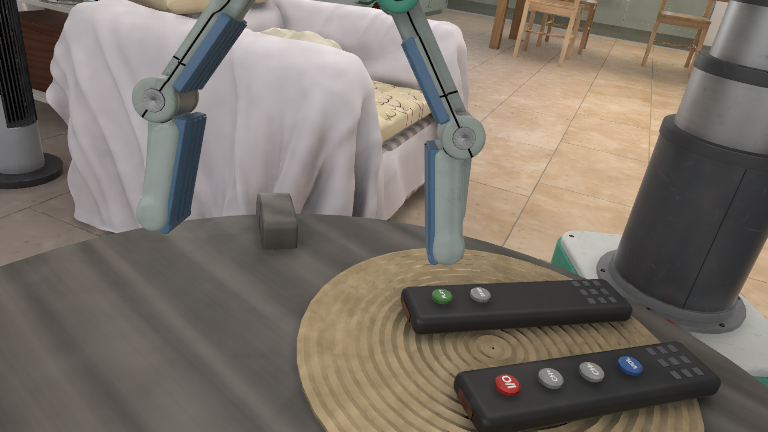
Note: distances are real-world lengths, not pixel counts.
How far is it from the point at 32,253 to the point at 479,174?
1504 mm

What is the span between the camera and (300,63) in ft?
3.686

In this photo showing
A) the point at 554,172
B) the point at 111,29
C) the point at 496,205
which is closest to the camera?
the point at 111,29

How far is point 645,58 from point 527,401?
5.306 metres

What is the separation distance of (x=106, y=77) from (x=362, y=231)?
109.2cm

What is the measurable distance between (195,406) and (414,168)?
4.659 ft

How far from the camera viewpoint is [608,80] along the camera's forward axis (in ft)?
13.705

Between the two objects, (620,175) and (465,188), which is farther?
(620,175)

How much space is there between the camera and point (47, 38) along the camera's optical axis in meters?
1.935

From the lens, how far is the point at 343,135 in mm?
1134

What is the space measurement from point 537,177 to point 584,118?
110.8cm

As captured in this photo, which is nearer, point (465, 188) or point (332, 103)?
point (465, 188)

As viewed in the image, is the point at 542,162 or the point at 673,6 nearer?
the point at 542,162

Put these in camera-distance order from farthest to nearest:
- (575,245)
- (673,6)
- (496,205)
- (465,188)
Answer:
(673,6) → (496,205) → (575,245) → (465,188)

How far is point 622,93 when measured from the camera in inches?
150.47

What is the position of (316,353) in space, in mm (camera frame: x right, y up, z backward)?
(-47, -95, -381)

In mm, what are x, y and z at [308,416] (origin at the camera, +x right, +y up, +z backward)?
(-46, -123, -338)

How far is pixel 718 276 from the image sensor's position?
2.227ft

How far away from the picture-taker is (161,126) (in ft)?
0.606

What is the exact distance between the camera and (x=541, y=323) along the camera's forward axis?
43.1cm

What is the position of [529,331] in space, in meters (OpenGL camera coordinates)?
(0.114, -0.091, -0.432)

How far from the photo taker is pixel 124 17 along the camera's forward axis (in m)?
1.282

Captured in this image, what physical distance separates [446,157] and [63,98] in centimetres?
157.1
